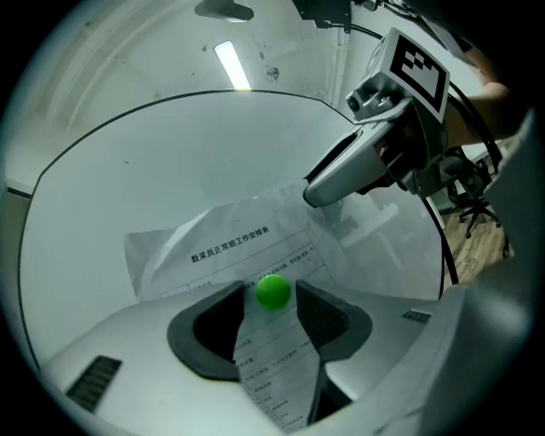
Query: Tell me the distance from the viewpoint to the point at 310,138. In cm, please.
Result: 25
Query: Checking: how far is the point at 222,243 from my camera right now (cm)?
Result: 11
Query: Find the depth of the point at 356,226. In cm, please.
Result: 16
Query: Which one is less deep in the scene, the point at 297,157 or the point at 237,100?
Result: point at 297,157
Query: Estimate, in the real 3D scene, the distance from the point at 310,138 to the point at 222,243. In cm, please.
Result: 27
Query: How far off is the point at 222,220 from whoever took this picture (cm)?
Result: 12
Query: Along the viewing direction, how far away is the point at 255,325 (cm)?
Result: 9
